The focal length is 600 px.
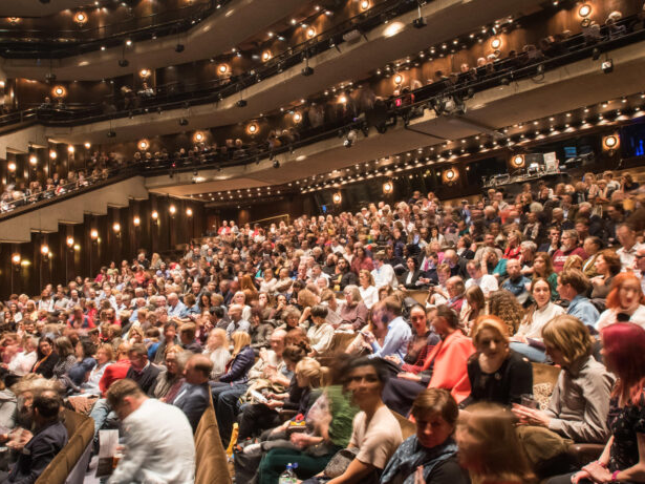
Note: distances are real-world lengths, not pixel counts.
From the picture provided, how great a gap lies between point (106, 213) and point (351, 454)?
20715 mm

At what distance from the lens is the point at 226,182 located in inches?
911

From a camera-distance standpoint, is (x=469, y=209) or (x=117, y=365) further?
(x=469, y=209)

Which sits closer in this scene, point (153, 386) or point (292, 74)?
point (153, 386)

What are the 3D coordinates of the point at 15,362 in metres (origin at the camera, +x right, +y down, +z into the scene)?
(-4.10, 1.61, 7.67)

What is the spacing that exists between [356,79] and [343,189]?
14.3 ft

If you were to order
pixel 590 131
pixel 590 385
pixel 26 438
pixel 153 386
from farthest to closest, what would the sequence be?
pixel 590 131, pixel 153 386, pixel 26 438, pixel 590 385

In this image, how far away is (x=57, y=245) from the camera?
20401 mm

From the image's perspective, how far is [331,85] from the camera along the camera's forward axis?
20.6 m

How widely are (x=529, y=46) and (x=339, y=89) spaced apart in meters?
8.55

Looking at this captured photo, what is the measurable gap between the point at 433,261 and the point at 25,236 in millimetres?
14196

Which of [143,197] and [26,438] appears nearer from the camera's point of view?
[26,438]

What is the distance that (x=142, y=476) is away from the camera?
130 inches

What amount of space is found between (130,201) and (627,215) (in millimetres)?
19542

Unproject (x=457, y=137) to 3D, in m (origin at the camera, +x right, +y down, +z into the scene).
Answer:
(3.84, -3.00, 17.47)

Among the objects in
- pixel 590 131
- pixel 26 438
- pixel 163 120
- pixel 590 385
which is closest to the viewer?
pixel 590 385

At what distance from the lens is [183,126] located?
2366cm

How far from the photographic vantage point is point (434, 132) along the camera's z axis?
16827 mm

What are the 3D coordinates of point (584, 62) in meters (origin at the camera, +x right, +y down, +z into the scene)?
(5.45, -3.75, 12.97)

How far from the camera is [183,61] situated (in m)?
24.1

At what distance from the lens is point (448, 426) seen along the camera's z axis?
93.9 inches

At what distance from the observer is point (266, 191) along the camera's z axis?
83.2 feet

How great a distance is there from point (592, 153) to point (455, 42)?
4.99 m
